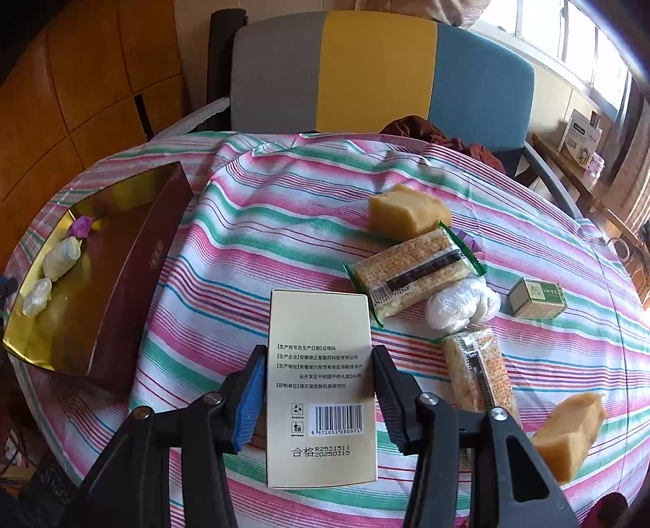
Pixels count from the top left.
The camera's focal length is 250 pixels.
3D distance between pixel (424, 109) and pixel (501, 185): 510 millimeters
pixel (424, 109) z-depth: 616 millimeters
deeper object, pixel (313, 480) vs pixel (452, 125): pixel (452, 125)
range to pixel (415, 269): 187 millimeters
